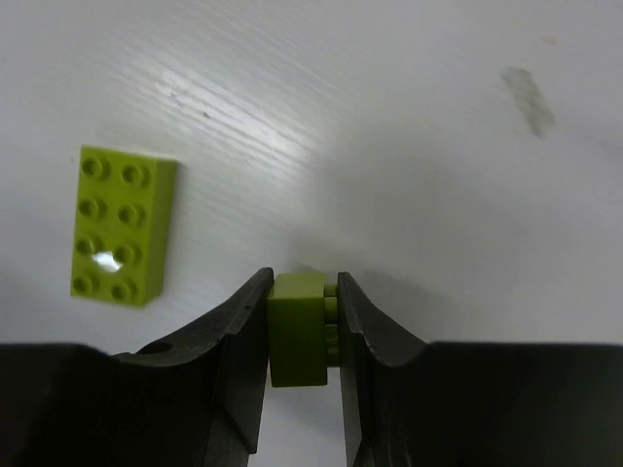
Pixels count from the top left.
Along whichever side is longest, how long is the green brick at 124,201? Answer: 6.1 centimetres
